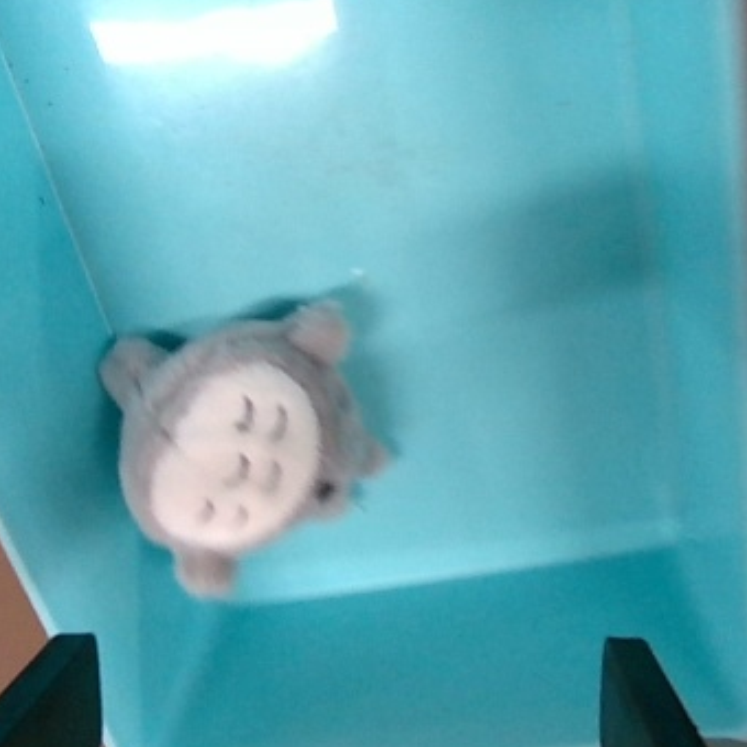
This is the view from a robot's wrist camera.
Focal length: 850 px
Q1. Quick one, camera's view: which side of the grey plush toy is farther from the gripper, left or right? Answer in JSON.
A1. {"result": "left"}

Q2. Is the claim 'the grey plush toy is not on the right side of the photo' correct? Answer in JSON.
A2. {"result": "yes"}

